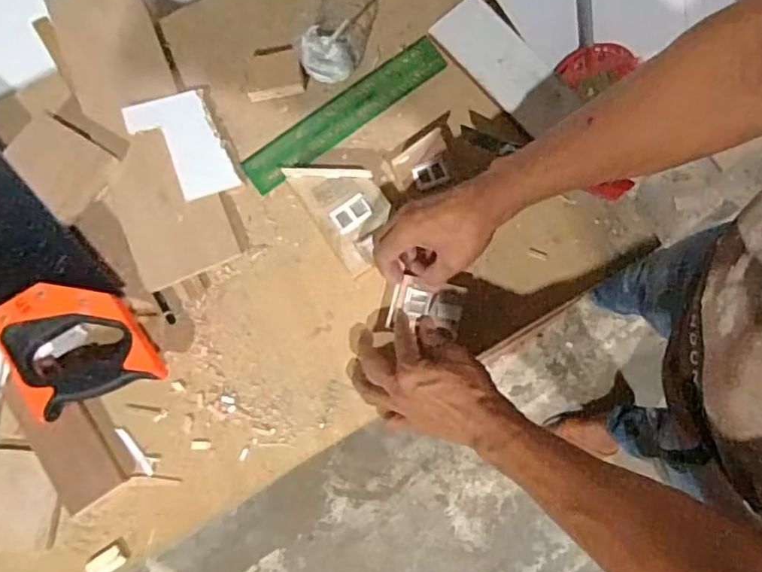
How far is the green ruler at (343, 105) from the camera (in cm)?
67.3
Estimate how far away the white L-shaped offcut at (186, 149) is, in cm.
64.8
